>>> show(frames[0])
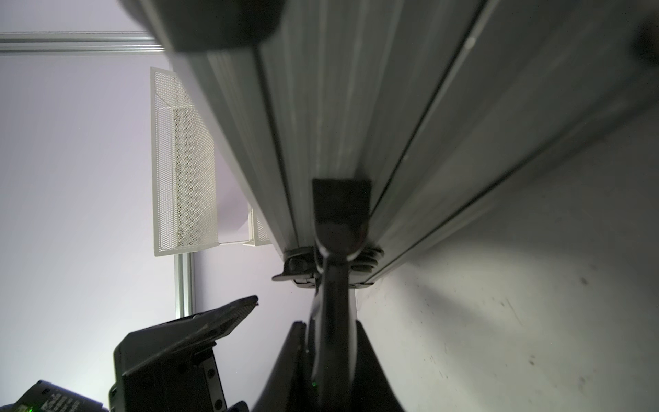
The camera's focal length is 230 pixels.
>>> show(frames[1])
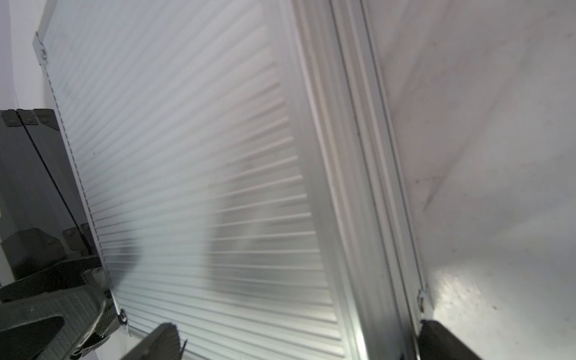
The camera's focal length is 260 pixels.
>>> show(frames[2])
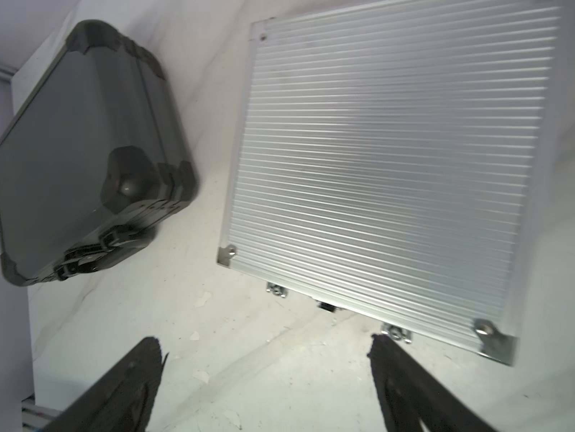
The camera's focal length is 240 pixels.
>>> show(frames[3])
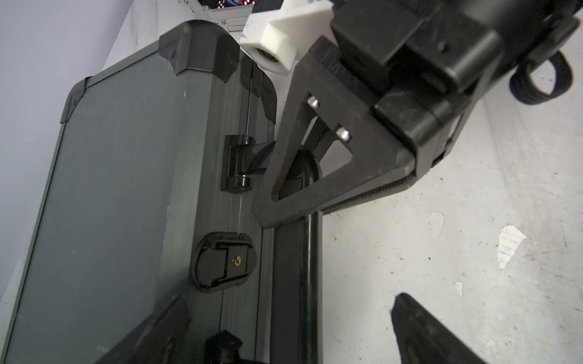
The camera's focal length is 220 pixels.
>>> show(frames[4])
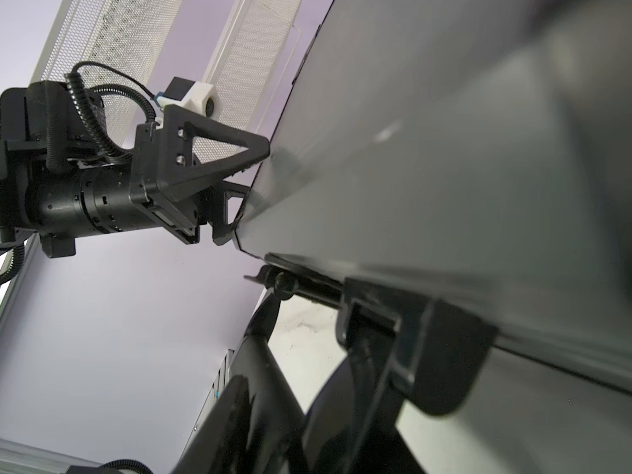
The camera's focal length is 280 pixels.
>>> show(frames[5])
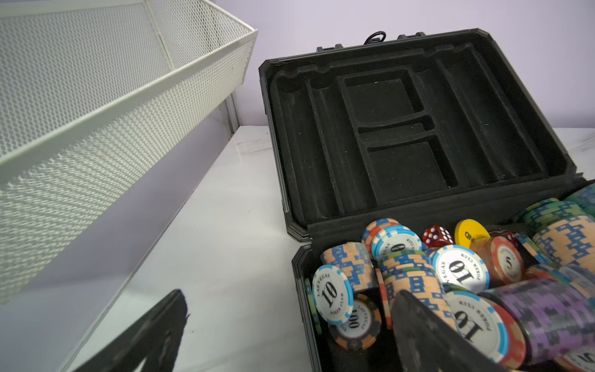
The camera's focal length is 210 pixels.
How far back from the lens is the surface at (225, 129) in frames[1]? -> 95 millimetres
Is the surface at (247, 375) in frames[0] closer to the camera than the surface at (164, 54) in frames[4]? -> No
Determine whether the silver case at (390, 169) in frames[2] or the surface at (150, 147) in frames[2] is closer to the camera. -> The silver case at (390, 169) in frames[2]
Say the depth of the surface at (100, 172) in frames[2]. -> 237 millimetres
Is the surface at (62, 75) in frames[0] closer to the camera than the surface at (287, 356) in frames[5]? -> No
